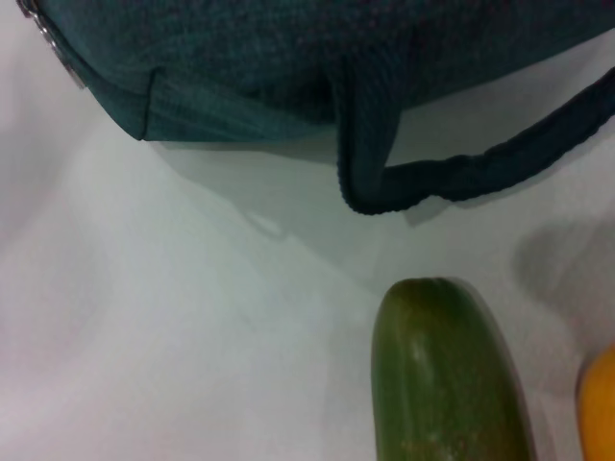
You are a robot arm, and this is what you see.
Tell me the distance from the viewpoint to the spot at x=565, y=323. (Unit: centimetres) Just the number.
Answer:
21
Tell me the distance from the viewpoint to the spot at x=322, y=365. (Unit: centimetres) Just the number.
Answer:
22
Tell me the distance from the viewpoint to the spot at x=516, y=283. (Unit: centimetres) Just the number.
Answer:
22
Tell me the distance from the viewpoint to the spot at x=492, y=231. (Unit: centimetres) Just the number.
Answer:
22
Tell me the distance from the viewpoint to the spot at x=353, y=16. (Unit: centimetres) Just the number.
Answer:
10
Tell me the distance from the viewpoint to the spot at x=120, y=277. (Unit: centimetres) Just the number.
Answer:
25
